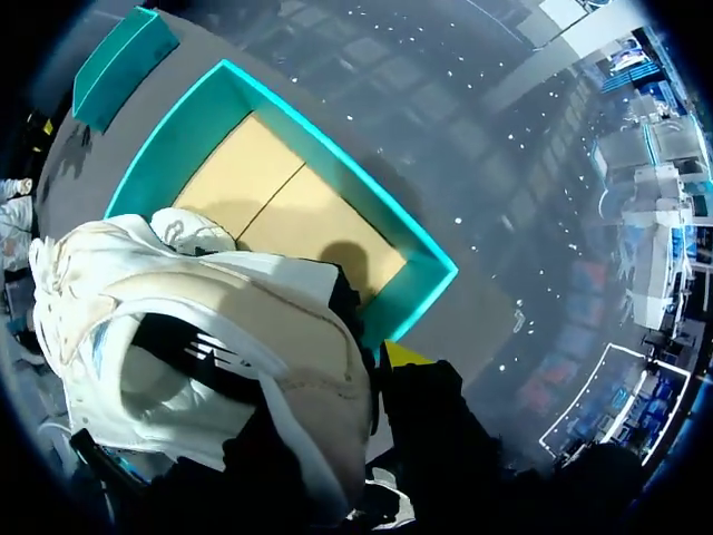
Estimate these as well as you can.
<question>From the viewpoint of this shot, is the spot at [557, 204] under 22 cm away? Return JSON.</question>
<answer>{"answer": false}</answer>
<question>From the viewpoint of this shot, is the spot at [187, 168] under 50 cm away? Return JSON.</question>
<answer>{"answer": true}</answer>
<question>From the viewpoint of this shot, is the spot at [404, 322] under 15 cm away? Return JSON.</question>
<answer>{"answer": false}</answer>
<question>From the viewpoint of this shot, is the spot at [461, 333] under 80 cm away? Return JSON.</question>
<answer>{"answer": true}</answer>
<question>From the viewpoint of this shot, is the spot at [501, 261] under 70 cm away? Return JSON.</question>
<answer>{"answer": true}</answer>
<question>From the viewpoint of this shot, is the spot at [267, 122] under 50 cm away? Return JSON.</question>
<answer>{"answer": true}</answer>
